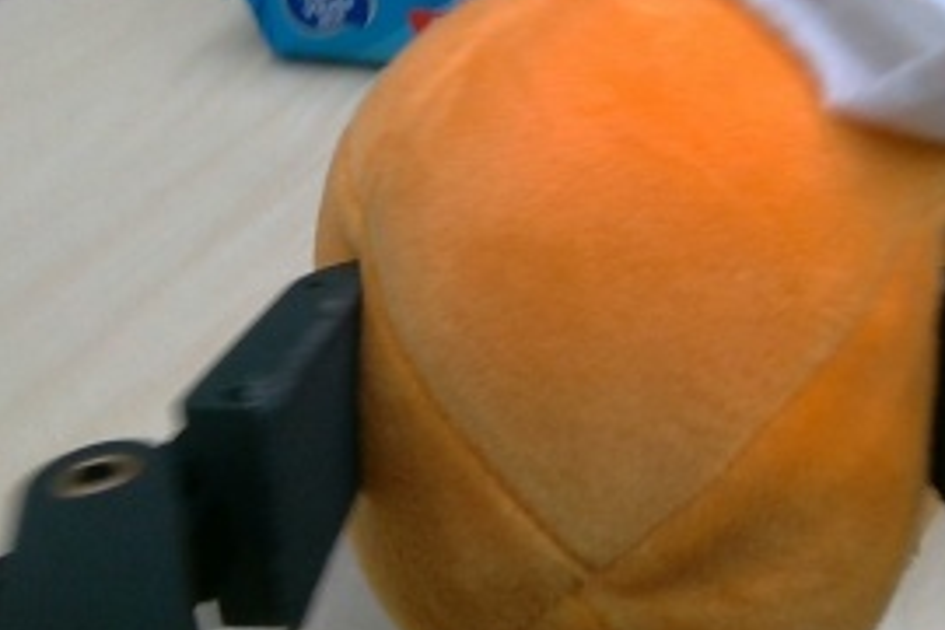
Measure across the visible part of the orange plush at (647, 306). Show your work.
True size: about 6.2 cm
Endpoints: (364, 303), (935, 310)
Size in pixels = sqrt((935 - 364)^2 + (310 - 303)^2) = 571 px
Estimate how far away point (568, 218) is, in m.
0.074
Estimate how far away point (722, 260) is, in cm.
7.3
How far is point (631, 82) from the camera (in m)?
0.077
